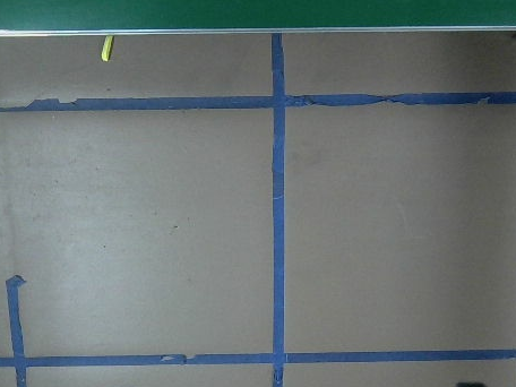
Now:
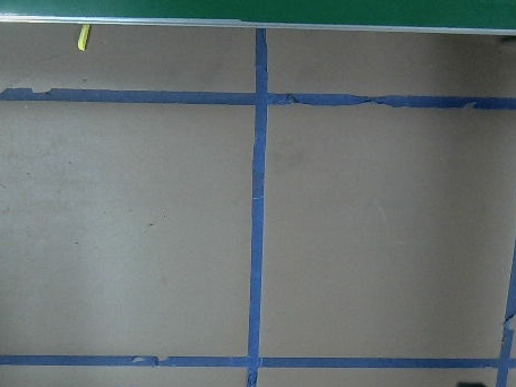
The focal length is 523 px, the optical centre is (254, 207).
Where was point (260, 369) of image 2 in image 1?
[286, 365]
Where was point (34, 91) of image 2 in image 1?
[61, 101]
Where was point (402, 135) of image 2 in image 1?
[417, 131]
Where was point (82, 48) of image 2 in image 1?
[105, 58]
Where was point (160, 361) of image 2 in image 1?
[188, 359]
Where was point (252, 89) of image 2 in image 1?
[270, 93]
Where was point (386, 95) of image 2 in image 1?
[401, 93]
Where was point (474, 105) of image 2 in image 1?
[488, 100]
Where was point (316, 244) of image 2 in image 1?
[336, 241]
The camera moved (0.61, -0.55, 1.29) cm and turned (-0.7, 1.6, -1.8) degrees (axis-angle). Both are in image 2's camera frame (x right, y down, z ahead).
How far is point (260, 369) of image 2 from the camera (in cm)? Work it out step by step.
Same point in image 1: (286, 365)
Lens distortion: small
Corrected for the turn = (286, 365) rotated by (0.7, -1.6, 1.8) degrees = (266, 359)
Shift in y = 359 - 369 = -10 px
Pixels from centre = 359 - 207 = 152 px
Depth = (focal length * move down - pixels from centre * move ahead) / shift = (523 * (-0.55) - 152 * 1.29) / (-10) = (-287.65 - 196.08) / (-10) = -483.73 / (-10) = 48.4 cm
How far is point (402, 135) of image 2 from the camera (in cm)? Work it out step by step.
Same point in image 1: (417, 131)
Lens distortion: small
Corrected for the turn = (417, 131) rotated by (0.7, -1.6, 1.8) degrees = (404, 130)
Shift in y = 130 - 135 = -5 px, too small to triangulate
Depth: about 45.1 cm
